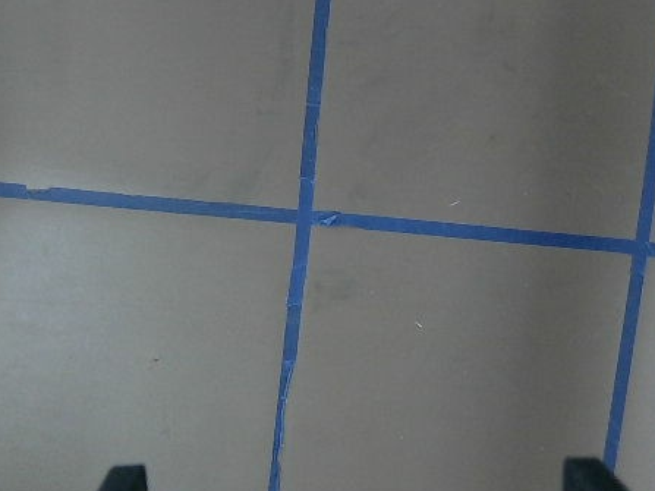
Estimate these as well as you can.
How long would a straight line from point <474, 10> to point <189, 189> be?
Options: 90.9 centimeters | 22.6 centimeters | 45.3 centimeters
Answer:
22.6 centimeters
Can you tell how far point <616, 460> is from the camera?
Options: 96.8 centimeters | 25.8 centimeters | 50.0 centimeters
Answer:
50.0 centimeters
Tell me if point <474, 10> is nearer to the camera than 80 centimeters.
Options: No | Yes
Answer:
Yes
